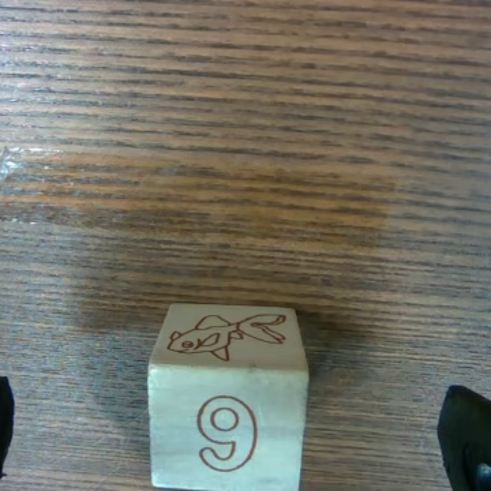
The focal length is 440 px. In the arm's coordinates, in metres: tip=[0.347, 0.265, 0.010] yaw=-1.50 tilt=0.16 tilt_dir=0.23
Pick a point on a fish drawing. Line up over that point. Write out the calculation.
Fish drawing: pixel (213, 333)
Going straight down, the gripper lands at: (225, 406)
Error right in the picture: about -0.002 m
Error up in the picture: about 0.015 m
Picture right, in the arm's axes = (cos(yaw), sin(yaw)) = (cos(-1.50), sin(-1.50)) = (0.071, -0.997)
Picture up, in the arm's axes = (-sin(yaw), cos(yaw)) = (0.997, 0.071)
Move = error right * picture right + error up * picture up = -0.002 * (0.071, -0.997) + 0.015 * (0.997, 0.071) = (0.015, 0.003) m
Goal = tip + move = (0.347, 0.265) + (0.015, 0.003) = (0.362, 0.268) m
Length of the move = sqrt(0.015^2 + 0.003^2) = 0.015 m
Already lined up (within 0.02 m)? 0.015 < 0.02, so yes
